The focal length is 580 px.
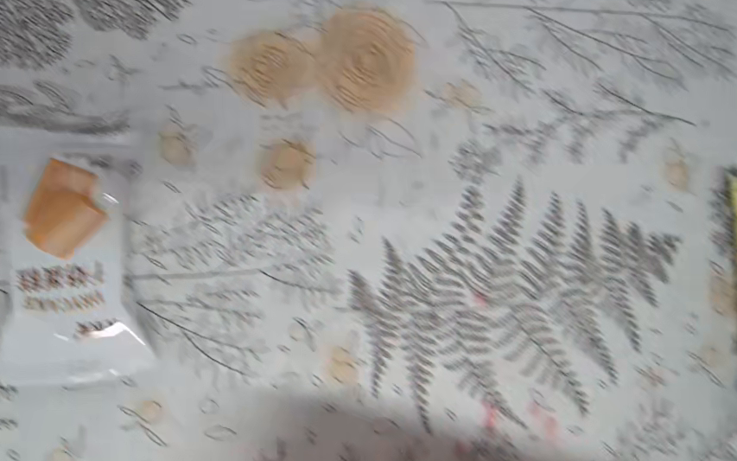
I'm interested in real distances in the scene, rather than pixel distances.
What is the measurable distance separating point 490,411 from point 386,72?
142 mm

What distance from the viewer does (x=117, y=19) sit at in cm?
22.7

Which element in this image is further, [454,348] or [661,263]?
[661,263]

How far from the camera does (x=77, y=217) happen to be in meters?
0.199

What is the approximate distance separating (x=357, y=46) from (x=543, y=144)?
9.2 cm

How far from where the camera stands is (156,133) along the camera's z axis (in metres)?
0.226

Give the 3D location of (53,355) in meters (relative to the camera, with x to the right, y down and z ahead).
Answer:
(-0.115, 0.043, 0.197)

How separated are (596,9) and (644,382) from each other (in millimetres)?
159

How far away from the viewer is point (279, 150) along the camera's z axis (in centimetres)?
23.9

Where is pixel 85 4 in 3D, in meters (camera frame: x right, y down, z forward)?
(-0.113, -0.083, 0.224)

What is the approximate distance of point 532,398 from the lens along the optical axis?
25.8cm

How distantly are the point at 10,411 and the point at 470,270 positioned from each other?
191 mm

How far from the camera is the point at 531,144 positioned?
0.270 metres

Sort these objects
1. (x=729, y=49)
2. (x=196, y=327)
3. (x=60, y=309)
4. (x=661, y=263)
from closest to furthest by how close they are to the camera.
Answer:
(x=60, y=309), (x=196, y=327), (x=661, y=263), (x=729, y=49)

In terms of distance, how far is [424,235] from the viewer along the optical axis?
25.2cm

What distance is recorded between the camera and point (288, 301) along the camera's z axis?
0.766ft

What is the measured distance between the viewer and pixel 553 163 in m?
0.272

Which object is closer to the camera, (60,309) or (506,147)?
(60,309)

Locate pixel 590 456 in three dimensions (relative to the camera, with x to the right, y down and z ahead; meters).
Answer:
(0.096, 0.094, 0.263)

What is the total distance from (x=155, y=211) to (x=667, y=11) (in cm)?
24.8

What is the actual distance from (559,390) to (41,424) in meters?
0.214

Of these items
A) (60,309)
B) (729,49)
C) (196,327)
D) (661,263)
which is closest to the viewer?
(60,309)

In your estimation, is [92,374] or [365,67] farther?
[365,67]
